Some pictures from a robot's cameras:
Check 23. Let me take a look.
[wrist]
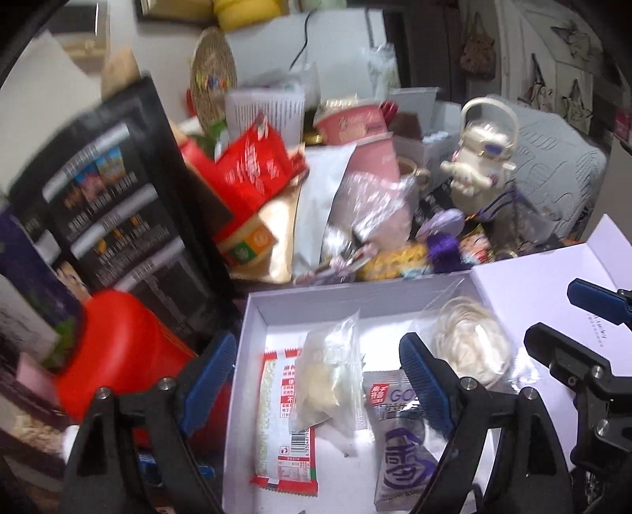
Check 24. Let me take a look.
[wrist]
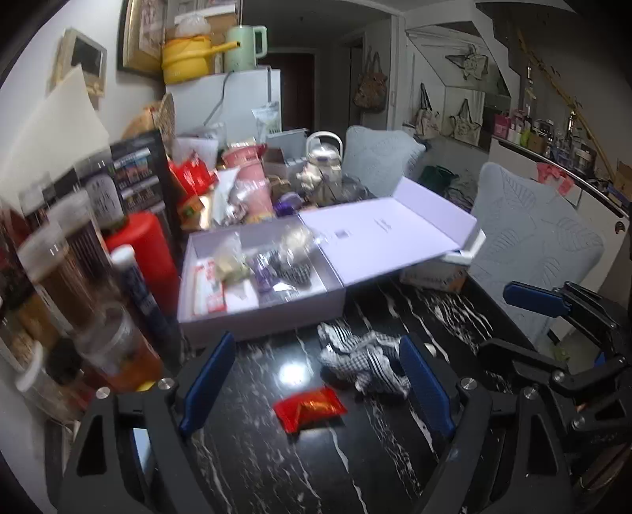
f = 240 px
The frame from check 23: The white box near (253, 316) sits 22.4 cm from the camera.
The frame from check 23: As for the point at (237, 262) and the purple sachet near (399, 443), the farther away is the point at (237, 262).
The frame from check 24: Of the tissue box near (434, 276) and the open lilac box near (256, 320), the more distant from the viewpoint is the tissue box.
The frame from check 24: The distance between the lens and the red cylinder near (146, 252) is 27.0 cm.
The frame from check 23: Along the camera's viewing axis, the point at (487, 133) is 23.4 cm out.
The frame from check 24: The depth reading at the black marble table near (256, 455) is 19.2 cm.
